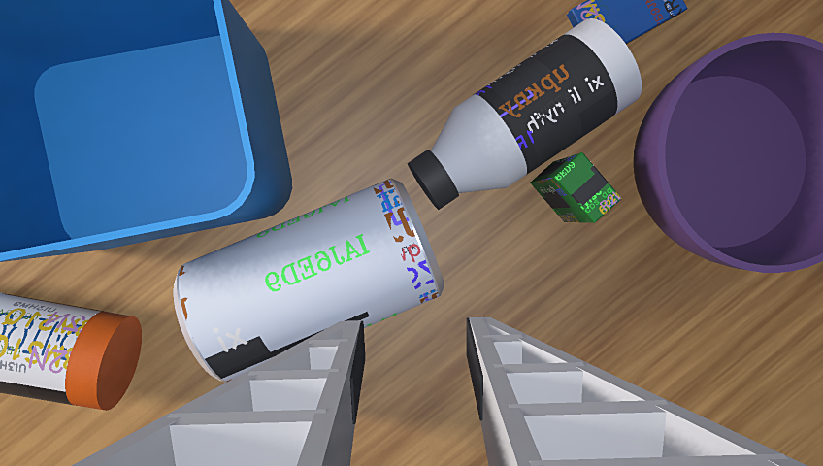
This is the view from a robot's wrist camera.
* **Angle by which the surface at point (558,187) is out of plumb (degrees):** 1
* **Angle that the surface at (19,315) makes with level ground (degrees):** 54
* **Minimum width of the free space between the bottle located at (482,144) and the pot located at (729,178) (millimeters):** 10
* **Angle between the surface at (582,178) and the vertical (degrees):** 90
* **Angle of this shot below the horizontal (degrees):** 87
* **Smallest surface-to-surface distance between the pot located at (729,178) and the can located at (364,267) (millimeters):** 118
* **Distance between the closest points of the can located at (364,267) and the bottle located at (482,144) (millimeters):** 9
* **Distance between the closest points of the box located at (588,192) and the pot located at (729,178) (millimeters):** 21
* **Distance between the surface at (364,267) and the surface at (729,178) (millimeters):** 223
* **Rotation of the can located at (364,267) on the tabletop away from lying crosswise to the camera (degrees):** 23
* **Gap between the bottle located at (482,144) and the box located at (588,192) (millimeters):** 4
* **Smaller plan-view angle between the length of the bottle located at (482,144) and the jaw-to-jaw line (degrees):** 32
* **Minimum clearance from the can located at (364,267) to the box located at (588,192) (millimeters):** 70
